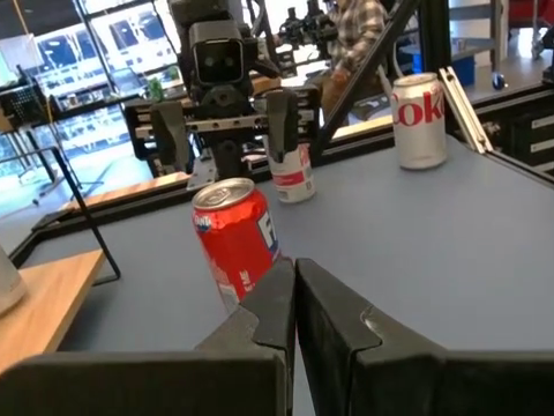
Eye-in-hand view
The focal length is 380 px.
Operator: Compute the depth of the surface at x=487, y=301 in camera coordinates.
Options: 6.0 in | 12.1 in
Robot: 12.1 in
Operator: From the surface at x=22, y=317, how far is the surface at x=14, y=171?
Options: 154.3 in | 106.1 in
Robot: 154.3 in
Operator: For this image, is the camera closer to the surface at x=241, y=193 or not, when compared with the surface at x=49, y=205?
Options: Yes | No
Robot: Yes
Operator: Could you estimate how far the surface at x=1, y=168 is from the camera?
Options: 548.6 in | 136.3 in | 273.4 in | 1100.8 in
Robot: 136.3 in
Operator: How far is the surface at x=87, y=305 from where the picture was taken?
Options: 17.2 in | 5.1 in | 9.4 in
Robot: 17.2 in
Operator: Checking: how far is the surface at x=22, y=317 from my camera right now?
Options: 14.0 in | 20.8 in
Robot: 14.0 in
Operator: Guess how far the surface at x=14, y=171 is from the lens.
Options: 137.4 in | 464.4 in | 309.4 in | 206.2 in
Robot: 137.4 in
